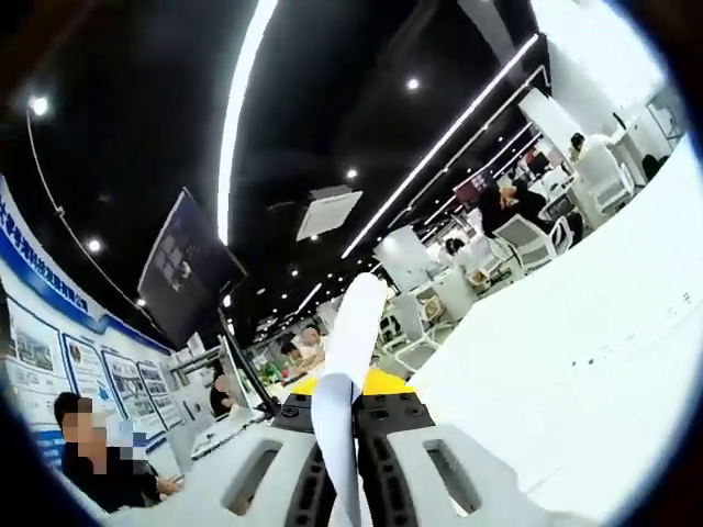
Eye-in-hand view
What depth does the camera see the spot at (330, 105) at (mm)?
Looks like 2088 mm.

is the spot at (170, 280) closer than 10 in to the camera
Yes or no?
No

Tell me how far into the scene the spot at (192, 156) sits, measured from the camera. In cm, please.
Depth: 165.9 cm.

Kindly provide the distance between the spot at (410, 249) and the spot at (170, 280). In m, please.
About 5.561 m.

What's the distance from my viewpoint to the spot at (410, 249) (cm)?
The spot at (410, 249) sits about 576.1 cm away.

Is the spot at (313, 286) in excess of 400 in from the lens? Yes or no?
No

